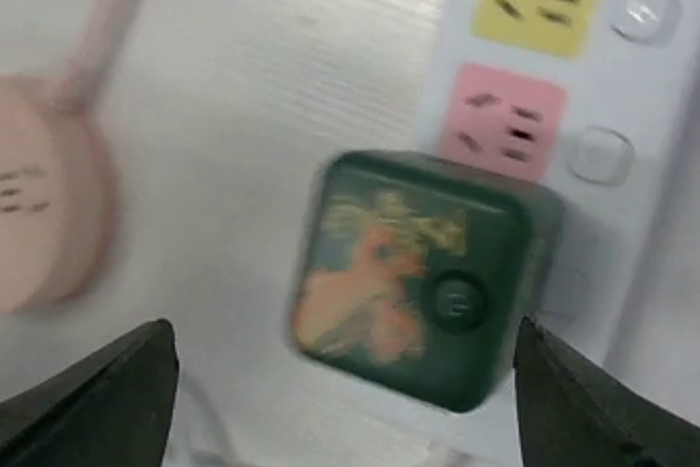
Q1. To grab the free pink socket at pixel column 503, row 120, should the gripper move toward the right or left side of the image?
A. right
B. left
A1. A

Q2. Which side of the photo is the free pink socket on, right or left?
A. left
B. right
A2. B

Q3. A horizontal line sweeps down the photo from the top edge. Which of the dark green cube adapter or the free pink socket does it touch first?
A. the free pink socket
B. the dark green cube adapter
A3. A

